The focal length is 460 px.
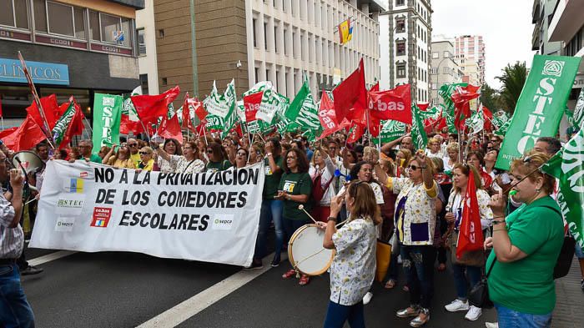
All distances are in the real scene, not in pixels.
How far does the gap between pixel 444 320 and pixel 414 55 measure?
234ft

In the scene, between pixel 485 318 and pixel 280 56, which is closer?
pixel 485 318

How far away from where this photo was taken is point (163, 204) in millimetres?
6707

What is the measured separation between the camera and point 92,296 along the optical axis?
552 cm

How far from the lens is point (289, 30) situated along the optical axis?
36688 mm

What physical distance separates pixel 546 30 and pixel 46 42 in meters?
33.0

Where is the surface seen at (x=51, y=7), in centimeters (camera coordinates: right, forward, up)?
(-1016, 1939, 662)

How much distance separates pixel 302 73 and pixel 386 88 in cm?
3832

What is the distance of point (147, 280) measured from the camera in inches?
237

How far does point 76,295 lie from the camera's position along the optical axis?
557 cm

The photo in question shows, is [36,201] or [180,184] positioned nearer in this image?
[180,184]

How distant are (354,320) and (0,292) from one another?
275 centimetres

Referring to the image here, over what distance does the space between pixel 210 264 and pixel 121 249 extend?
4.34 feet

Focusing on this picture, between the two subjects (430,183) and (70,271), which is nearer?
(430,183)

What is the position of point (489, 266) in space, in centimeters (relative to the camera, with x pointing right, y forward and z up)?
(131, 304, -68)

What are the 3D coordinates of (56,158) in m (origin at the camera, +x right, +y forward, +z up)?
(-4.19, 8.17, 0.09)

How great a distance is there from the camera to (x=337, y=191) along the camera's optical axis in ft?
24.3

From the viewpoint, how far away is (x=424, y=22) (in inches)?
3113

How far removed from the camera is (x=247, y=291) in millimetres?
5613

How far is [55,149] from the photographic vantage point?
26.4 ft

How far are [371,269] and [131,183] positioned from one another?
14.8 ft

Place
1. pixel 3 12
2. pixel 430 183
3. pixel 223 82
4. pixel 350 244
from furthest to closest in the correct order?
pixel 223 82 → pixel 3 12 → pixel 430 183 → pixel 350 244

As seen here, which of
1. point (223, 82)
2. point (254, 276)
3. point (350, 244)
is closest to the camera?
point (350, 244)
